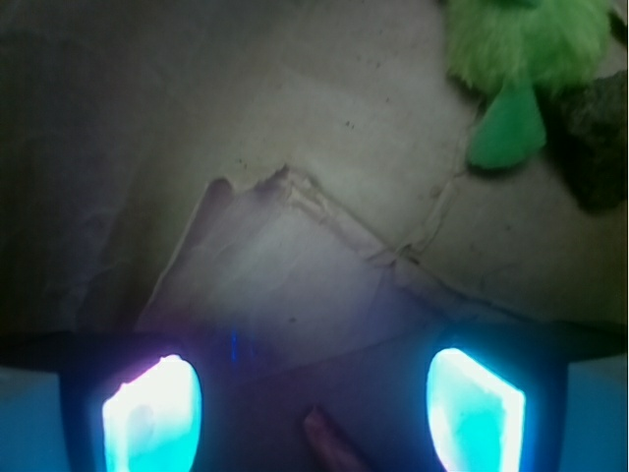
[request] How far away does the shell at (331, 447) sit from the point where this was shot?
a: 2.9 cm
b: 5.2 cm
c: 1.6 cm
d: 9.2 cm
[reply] d: 9.2 cm
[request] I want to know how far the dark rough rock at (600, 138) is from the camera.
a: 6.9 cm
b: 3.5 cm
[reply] a: 6.9 cm
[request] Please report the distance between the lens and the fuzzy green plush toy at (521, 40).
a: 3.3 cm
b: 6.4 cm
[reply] b: 6.4 cm
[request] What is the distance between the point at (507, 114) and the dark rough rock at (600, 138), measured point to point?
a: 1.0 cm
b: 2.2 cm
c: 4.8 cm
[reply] b: 2.2 cm
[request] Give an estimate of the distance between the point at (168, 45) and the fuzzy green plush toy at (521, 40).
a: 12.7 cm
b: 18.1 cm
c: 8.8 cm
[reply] c: 8.8 cm
